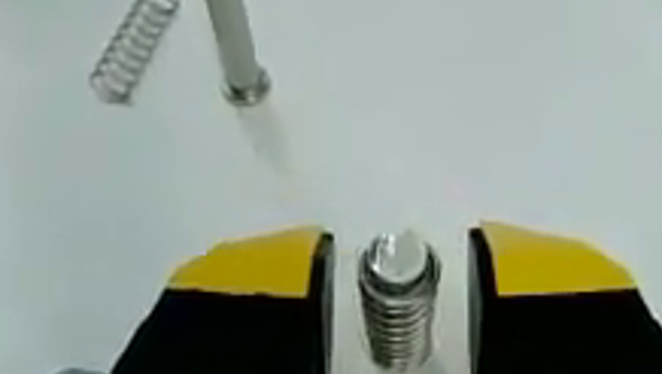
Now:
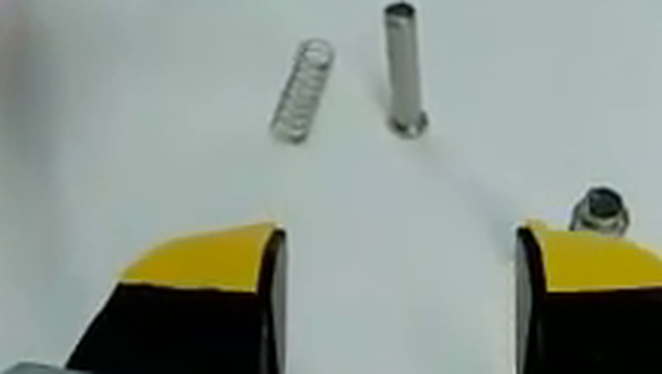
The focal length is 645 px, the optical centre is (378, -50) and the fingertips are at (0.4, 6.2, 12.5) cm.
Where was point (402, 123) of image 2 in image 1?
[238, 86]
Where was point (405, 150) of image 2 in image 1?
[239, 120]
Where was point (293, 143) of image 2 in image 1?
[118, 101]
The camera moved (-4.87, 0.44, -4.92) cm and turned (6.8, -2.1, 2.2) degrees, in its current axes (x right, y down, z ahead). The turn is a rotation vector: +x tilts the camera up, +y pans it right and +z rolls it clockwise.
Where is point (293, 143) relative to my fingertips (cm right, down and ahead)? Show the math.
Same point in image 1: (118, 101)
Lens distortion: too large to triangulate
Depth by eye ≈ 25.6 cm
Right of the camera ≈ -3.5 cm
Down from the camera ≈ 8.0 cm
Offset = (right, down, depth) − fingertips = (-3.5, 8.0, 25.6) − (0.4, 6.2, 12.5) = (-3.9, 1.8, 13.1) cm
If I closed now, would that point be between the fingertips? no
